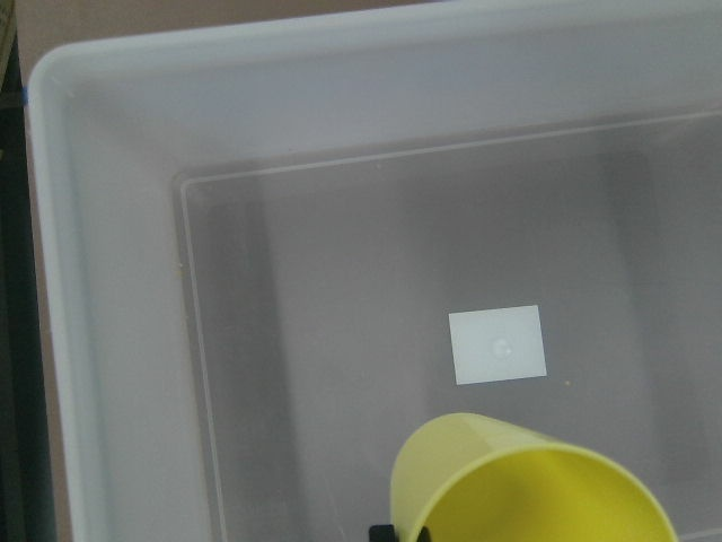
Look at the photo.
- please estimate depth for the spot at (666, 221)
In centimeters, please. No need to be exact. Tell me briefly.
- Relative to the camera, the spot at (666, 221) sits at a depth of 27 cm.
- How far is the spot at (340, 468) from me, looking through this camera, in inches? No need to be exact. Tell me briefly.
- Measured from the camera, the spot at (340, 468) is 10 in away.
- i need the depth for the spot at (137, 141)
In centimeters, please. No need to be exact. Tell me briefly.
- The spot at (137, 141) appears at a camera distance of 21 cm.
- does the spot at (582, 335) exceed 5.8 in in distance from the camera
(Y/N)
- Y.
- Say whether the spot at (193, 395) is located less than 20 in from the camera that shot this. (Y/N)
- Y.
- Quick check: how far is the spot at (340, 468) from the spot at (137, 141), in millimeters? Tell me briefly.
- The spot at (340, 468) and the spot at (137, 141) sit about 170 mm from each other.
